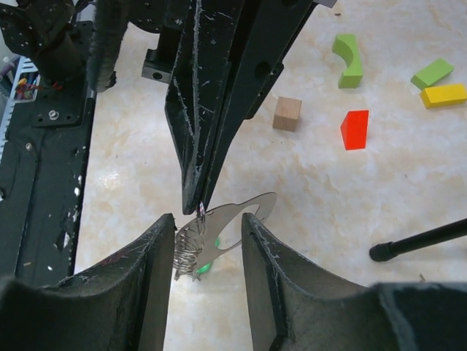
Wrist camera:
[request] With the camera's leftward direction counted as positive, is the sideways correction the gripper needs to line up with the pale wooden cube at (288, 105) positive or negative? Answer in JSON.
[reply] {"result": "negative"}
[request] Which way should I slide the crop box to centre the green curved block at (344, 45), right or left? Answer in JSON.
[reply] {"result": "right"}
